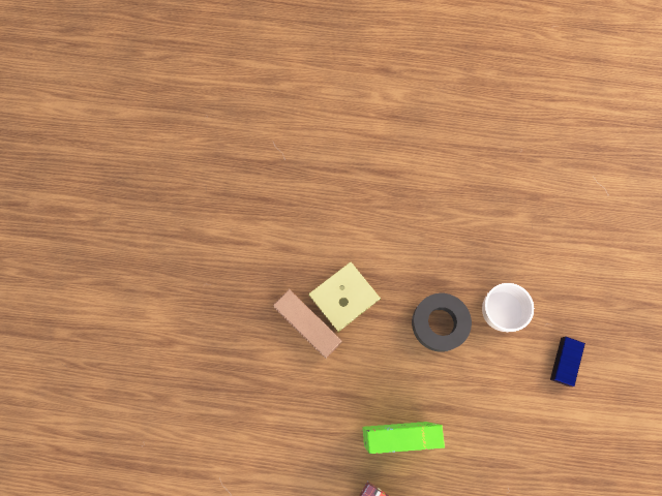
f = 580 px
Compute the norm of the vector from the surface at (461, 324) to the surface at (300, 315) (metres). Approx. 0.180 m.
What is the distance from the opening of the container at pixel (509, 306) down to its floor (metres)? Approx. 0.026 m.
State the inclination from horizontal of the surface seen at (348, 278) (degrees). Approx. 0°.
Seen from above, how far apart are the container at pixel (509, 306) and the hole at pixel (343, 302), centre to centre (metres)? Approx. 0.183 m.
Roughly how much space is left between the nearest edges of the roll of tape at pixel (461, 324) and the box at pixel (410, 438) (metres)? Approx. 0.078 m.
